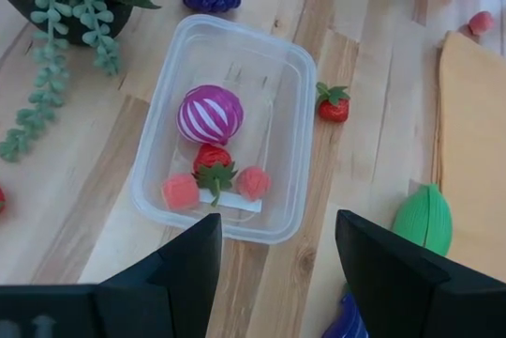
Prompt: To centre the strawberry @ (333,99) in view, should the wrist camera pan right or left?
Response: right

Prompt: Sliding the strawberry @ (333,99) straight sideways out of the frame, which way is the shorter trip, right or left?
Response: right

Prompt: When handing tools across in bottom-to-top image order, which of the tupperware or the striped purple ball passes over first?
Response: the striped purple ball

